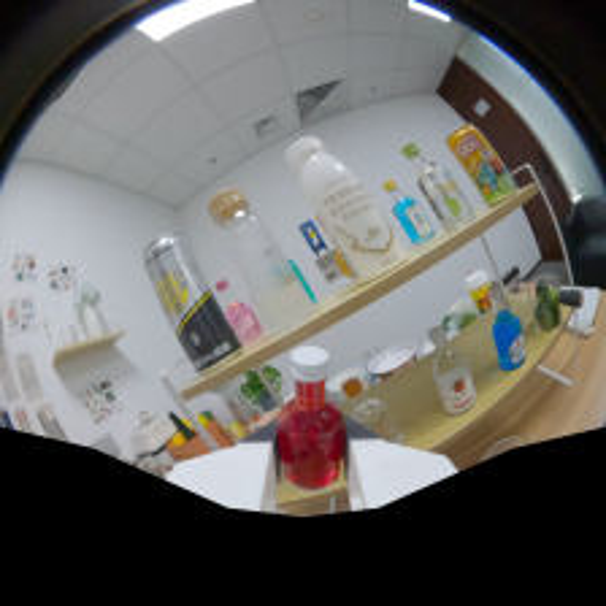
[INFO] depth at the large white jar seen at (x=339, y=204): 17.7 centimetres
[INFO] distance camera to the red label seen at (x=455, y=388): 18.1 centimetres
[INFO] the surface at (x=231, y=263) depth (from camera): 207.1 centimetres
[INFO] the dark canister seen at (x=196, y=320) vs the surface at (x=123, y=223) nearer: The dark canister seen at (x=196, y=320)
[INFO] deeper object, the two-level wooden shelf seen at (x=407, y=269) vs the surface at (x=142, y=271): The surface at (x=142, y=271)
[INFO] the surface at (x=152, y=350) distance to camera: 105.7 centimetres
